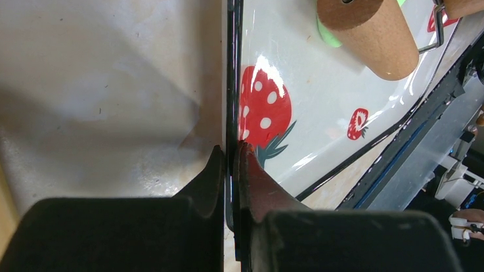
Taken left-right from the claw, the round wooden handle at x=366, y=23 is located 5.6 cm to the right.
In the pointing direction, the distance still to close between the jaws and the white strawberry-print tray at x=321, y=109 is 5.2 cm.
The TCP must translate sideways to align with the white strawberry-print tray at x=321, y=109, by 6.2 cm to the right.
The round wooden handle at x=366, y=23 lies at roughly 12.0 cm from the camera.
